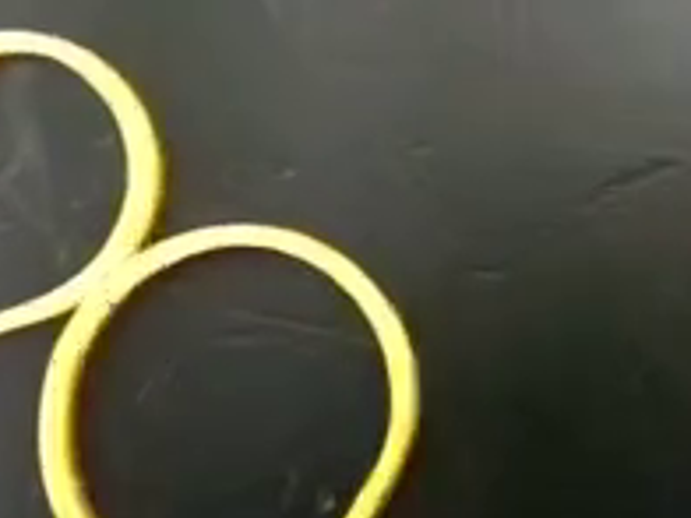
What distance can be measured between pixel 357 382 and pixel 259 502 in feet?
0.049

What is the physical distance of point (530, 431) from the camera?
10.4 centimetres

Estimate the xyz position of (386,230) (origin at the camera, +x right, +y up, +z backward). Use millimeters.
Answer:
(3, 2, -106)

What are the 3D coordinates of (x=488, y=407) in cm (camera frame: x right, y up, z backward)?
(1.3, -1.4, -10.5)

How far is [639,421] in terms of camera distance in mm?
103

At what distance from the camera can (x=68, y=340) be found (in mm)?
110

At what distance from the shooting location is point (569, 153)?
0.104 metres

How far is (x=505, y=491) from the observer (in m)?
0.105

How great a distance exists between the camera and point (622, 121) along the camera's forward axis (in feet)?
0.339

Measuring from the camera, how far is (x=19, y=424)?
0.111 metres

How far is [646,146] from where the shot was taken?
10.3cm

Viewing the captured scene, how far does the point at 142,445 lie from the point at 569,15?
5.5 centimetres

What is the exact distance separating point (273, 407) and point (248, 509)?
0.010 metres

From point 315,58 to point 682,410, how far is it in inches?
1.79

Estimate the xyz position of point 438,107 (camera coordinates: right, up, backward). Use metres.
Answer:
(0.008, 0.013, -0.106)

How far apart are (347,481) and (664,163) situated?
4.0 cm

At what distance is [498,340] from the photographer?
0.105 meters

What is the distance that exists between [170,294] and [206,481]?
0.018 m
